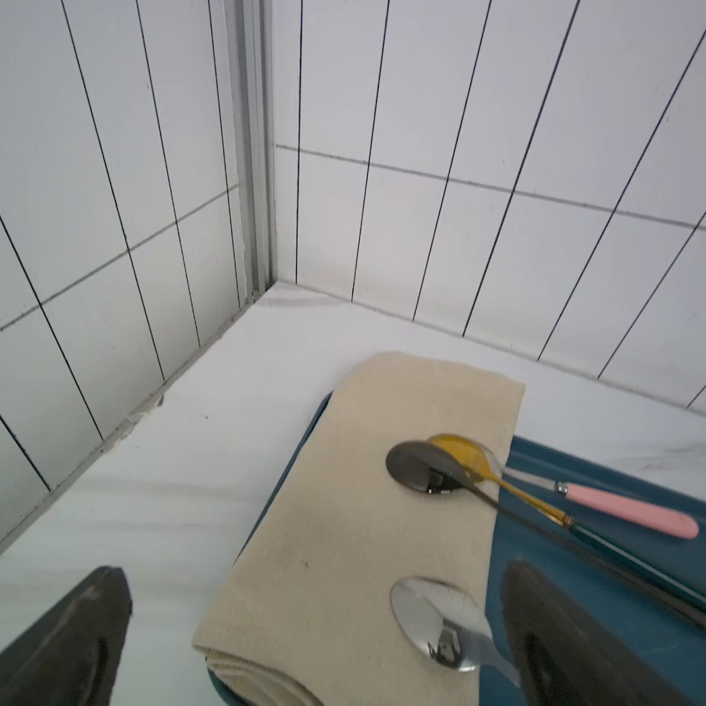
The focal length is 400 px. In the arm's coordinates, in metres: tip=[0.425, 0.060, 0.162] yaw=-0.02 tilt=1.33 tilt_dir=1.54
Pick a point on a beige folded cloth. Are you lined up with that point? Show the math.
Beige folded cloth: pixel (360, 489)
Spot straight below the gripper: (280, 702)
Gap right in the picture ≈ 0.051 m
Gap up in the picture ≈ 0.108 m
Picture right, in the arm's axes = (cos(yaw), sin(yaw)) = (cos(-0.02), sin(-0.02)) = (1.000, -0.020)
Picture up, in the arm's axes = (-sin(yaw), cos(yaw)) = (0.020, 1.000)
Move = gap right · picture right + gap up · picture up = 0.051 · (1.000, -0.020) + 0.108 · (0.020, 1.000) = (0.053, 0.107) m
Goal = tip + move = (0.425, 0.060) + (0.053, 0.107) = (0.478, 0.167) m
Distance to move = √(0.053² + 0.107²) = 0.119 m
Lined up (within 0.02 m)? 0.119 ≥ 0.02, so no
